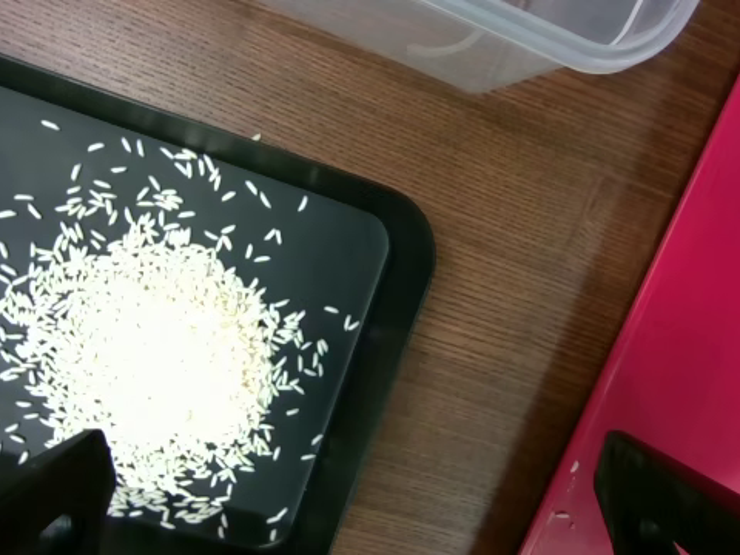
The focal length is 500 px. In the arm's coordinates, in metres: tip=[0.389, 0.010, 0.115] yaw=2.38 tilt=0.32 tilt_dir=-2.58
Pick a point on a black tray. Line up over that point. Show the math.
Black tray: at (373, 248)
Going straight down, the gripper lands at: (333, 315)
Gap right in the picture ≈ 0.018 m
Gap up in the picture ≈ 0.029 m
Picture right, in the arm's axes = (cos(yaw), sin(yaw)) = (cos(2.38), sin(2.38)) = (-0.724, 0.690)
Picture up, in the arm's axes = (-sin(yaw), cos(yaw)) = (-0.690, -0.724)
Move = gap right × picture right + gap up × picture up = 0.018 × (-0.724, 0.690) + 0.029 × (-0.690, -0.724) = (-0.033, -0.009) m
Goal = tip + move = (0.389, 0.010) + (-0.033, -0.009) = (0.356, 0.001) m
Distance to move = √((-0.033)² + (-0.009)²) = 0.034 m
Lined up already (within 0.02 m)? 0.034 ≥ 0.02, so no
